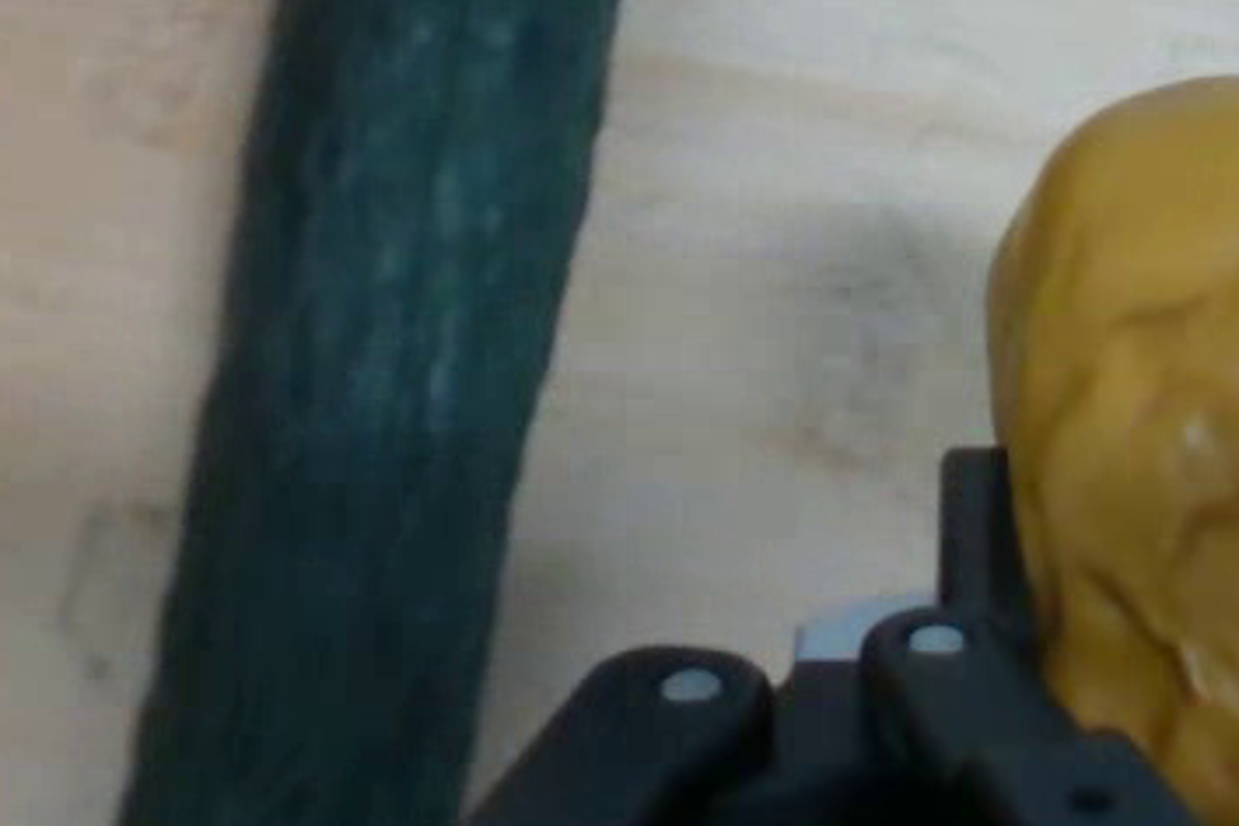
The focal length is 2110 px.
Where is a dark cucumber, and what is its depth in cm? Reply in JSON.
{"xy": [428, 106], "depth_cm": 23.6}
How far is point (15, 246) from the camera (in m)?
0.261
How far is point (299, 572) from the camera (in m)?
0.225
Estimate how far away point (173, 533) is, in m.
0.252
